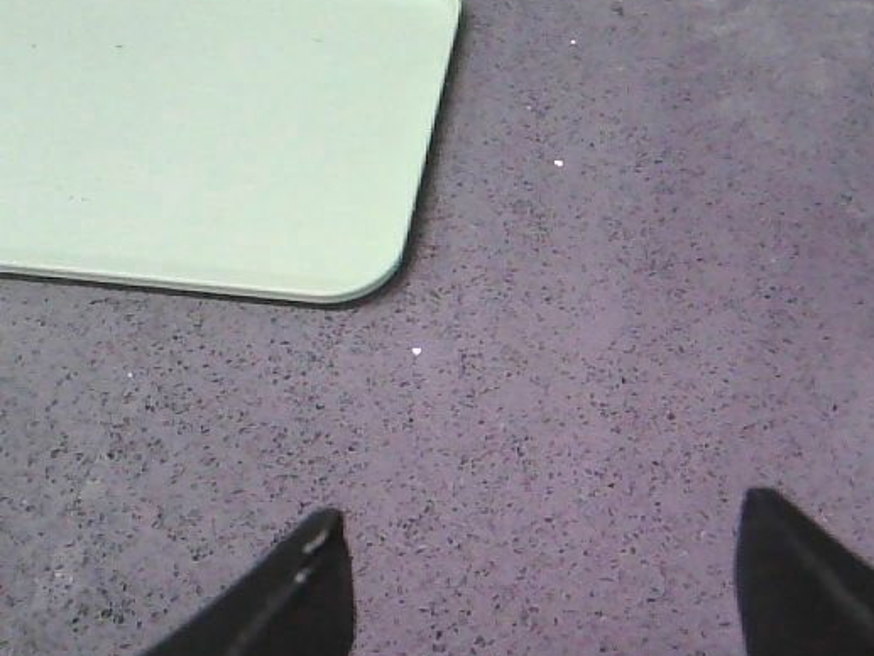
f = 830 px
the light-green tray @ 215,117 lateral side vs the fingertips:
left
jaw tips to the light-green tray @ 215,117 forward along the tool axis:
0.371 metres
